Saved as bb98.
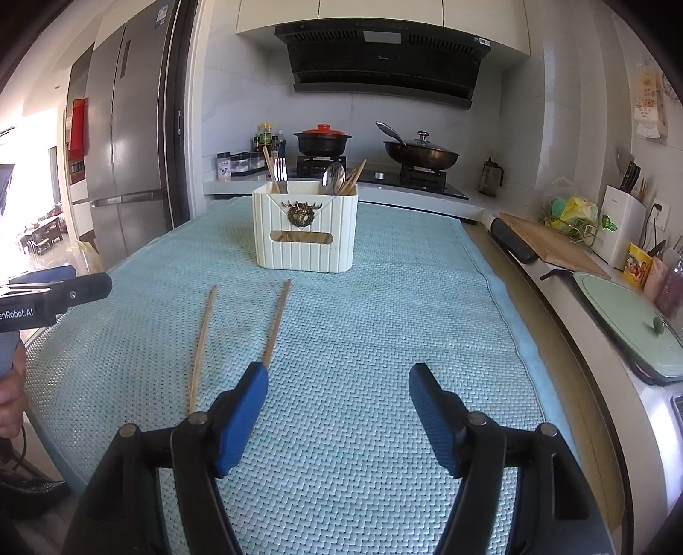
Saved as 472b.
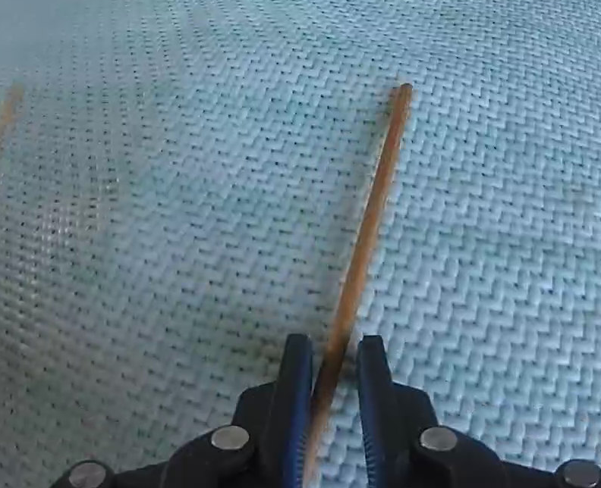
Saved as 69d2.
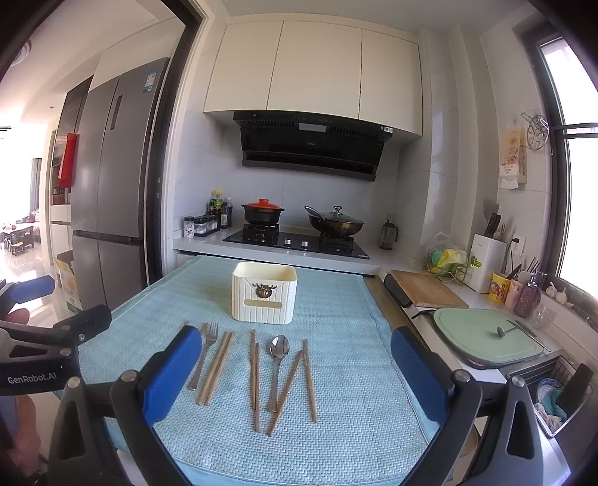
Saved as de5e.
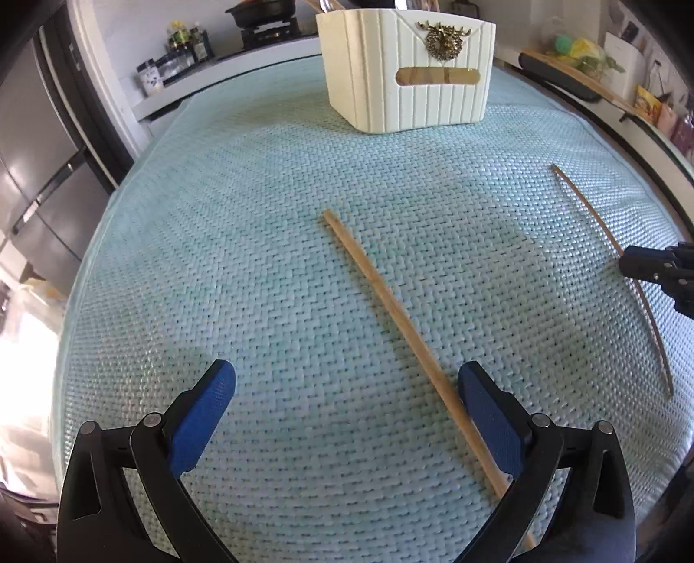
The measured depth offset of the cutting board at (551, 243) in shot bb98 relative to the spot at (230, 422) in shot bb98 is 354mm.
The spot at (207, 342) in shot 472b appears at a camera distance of 135mm.
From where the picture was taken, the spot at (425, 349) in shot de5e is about 118mm away.
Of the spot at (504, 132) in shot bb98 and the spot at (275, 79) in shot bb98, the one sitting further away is the spot at (275, 79) in shot bb98.
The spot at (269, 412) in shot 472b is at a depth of 91mm.
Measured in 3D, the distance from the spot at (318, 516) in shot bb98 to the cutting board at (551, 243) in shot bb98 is 624mm.
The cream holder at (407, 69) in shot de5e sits 165mm from the camera.
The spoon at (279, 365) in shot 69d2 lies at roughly 422mm from the camera.
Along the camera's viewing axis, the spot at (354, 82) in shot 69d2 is 948mm out.
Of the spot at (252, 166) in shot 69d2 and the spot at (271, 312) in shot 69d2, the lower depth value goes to the spot at (271, 312) in shot 69d2.
